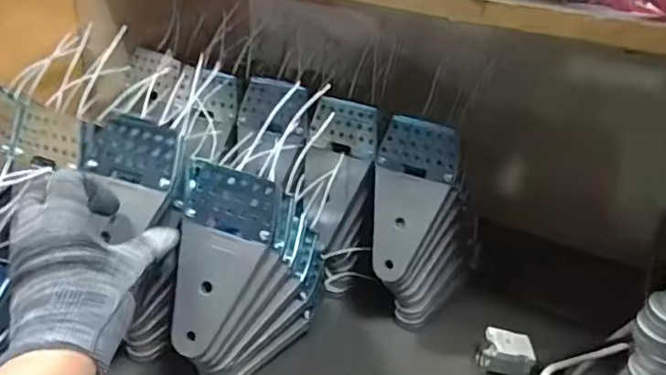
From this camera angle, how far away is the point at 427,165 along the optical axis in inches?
19.83

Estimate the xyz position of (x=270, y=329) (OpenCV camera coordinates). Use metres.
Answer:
(-0.051, 0.117, 0.494)

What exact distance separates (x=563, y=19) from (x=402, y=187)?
0.197 meters

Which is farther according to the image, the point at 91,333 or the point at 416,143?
the point at 416,143

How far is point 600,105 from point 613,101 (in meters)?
0.013

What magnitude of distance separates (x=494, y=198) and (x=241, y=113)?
312 mm

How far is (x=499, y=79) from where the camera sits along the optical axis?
2.177ft

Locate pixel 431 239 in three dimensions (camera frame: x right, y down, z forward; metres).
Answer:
(0.086, 0.045, 0.527)

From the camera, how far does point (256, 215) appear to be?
439mm

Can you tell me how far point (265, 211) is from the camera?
43.8cm

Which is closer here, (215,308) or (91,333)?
(91,333)

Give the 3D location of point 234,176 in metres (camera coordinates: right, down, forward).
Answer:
(-0.073, -0.009, 0.450)

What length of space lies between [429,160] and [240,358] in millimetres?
222

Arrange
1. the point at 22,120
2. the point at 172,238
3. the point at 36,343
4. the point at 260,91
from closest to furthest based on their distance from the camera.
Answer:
the point at 36,343 → the point at 172,238 → the point at 22,120 → the point at 260,91

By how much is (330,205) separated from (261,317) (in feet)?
0.394

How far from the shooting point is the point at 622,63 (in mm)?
600

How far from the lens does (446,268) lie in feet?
1.887

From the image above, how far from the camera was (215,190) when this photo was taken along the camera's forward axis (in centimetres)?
44.9

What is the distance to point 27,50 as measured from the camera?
0.533 meters

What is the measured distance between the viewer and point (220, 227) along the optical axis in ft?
1.472

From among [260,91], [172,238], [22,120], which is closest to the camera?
[172,238]

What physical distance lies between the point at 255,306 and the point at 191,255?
6.7 cm

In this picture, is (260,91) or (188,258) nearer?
(188,258)
